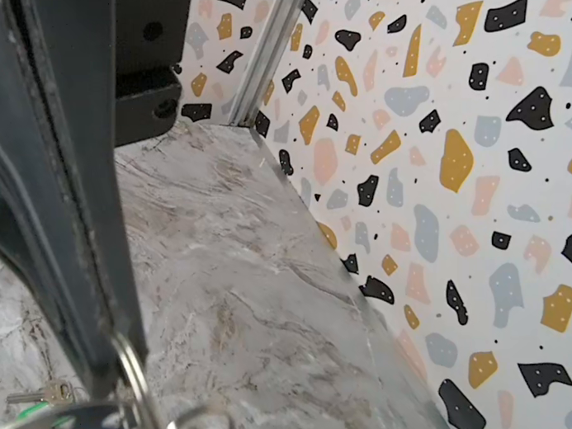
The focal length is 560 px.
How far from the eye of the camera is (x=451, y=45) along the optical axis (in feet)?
2.19

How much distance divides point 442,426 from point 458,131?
0.29m

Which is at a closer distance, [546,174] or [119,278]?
[119,278]

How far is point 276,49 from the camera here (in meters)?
0.91

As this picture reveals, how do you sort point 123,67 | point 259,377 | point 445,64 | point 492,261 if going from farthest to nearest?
point 445,64 → point 492,261 → point 259,377 → point 123,67

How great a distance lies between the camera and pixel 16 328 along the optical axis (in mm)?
461

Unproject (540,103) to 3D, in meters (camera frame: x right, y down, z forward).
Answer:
(0.230, -0.102, 0.593)

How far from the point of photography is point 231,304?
61.2cm

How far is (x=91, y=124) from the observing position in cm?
9.5

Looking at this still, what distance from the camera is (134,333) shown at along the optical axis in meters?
0.09

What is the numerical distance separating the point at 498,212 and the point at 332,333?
0.21 meters

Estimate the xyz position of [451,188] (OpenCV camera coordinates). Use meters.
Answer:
(0.170, -0.030, 0.668)

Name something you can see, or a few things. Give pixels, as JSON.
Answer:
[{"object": "green-tagged key", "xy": [48, 394]}]

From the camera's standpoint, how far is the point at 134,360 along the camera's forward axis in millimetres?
88

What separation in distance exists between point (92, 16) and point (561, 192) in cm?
55.3

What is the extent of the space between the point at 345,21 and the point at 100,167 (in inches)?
29.62

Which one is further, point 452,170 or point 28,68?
point 452,170

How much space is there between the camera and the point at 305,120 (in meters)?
0.86
